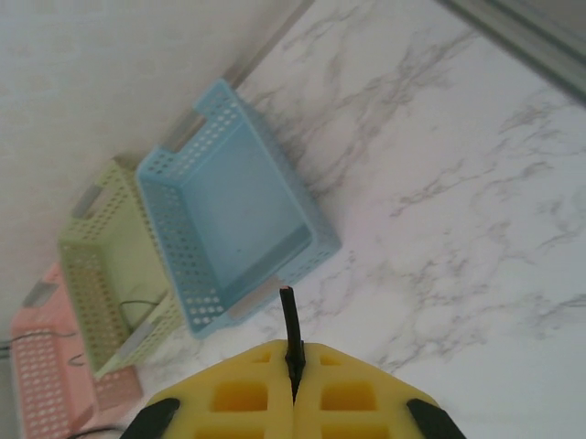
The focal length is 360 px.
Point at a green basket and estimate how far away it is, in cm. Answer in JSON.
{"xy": [113, 267], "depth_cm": 68.5}
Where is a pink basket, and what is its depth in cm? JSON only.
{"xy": [61, 400], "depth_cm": 67.4}
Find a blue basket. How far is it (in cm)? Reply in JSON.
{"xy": [241, 229], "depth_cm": 53.2}
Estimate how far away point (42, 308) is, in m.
0.708
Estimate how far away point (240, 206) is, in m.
0.540
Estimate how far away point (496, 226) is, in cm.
35.9
